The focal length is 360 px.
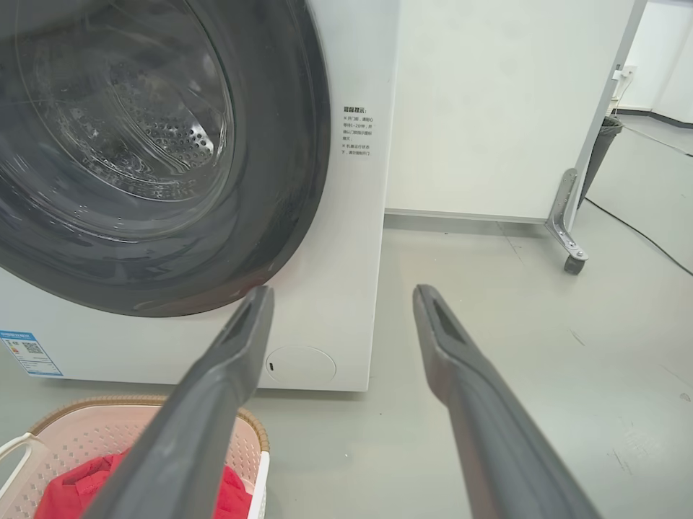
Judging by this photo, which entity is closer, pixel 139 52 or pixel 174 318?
pixel 139 52

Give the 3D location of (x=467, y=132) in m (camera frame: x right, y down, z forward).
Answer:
(0.326, -0.341, 0.973)

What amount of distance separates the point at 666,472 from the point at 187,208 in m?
0.831

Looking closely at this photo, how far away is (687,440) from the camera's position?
563 millimetres

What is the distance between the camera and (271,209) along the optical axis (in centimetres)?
41.1

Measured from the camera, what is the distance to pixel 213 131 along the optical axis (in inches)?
16.69

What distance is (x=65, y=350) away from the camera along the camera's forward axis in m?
0.561

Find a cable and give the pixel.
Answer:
(688,267)

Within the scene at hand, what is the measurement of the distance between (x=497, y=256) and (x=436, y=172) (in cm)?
33.4

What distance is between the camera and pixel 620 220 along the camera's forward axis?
135.9 cm

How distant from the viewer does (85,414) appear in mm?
442

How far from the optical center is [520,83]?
90.9 cm

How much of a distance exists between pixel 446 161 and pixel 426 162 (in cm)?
5.5

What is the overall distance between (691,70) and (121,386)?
167.32 inches

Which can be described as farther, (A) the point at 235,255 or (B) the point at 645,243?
(B) the point at 645,243

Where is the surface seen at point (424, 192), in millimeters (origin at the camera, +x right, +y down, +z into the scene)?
(232, -200, 1064)

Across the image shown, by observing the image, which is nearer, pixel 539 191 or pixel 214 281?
pixel 214 281

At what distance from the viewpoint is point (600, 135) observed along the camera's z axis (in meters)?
1.171
